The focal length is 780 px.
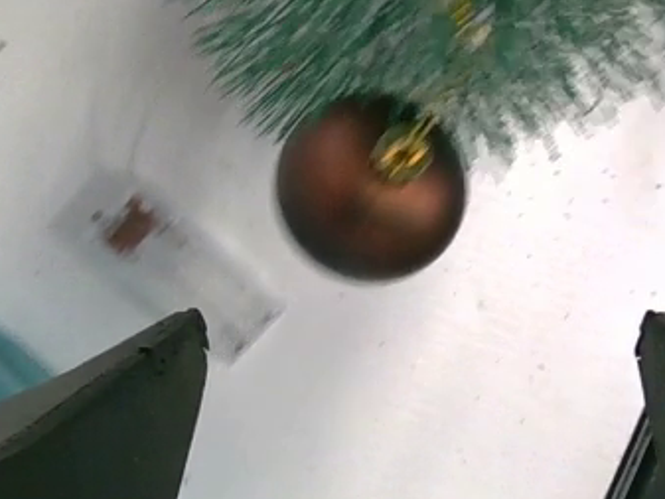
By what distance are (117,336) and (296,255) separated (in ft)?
0.261

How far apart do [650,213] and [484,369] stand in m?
0.109

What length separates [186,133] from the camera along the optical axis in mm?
322

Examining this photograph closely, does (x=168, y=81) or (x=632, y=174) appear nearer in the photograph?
(x=168, y=81)

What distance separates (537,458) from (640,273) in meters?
0.102

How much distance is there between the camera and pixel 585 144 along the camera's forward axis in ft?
1.136

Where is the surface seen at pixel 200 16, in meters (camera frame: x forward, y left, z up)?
(0.316, 0.052, 0.093)

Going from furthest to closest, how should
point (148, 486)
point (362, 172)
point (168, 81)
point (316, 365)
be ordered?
1. point (316, 365)
2. point (168, 81)
3. point (362, 172)
4. point (148, 486)

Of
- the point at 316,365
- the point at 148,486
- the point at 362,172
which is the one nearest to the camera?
the point at 148,486

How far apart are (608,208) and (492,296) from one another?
70 millimetres

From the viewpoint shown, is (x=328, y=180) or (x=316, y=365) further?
(x=316, y=365)

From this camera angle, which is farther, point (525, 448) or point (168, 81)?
point (525, 448)

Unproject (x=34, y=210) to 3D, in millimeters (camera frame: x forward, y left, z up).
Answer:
(317, 115, 15)

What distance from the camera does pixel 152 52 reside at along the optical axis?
0.316 metres

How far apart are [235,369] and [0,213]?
0.111 metres

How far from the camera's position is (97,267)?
323 millimetres

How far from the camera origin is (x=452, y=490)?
35.8 cm

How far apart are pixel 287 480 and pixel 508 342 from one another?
4.60 inches

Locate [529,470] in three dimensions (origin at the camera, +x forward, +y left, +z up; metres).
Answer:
(0.362, -0.094, -0.106)

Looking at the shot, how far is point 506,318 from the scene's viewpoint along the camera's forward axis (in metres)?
0.351

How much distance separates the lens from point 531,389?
0.358 metres

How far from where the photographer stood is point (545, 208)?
1.139 feet

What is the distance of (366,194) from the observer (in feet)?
0.573
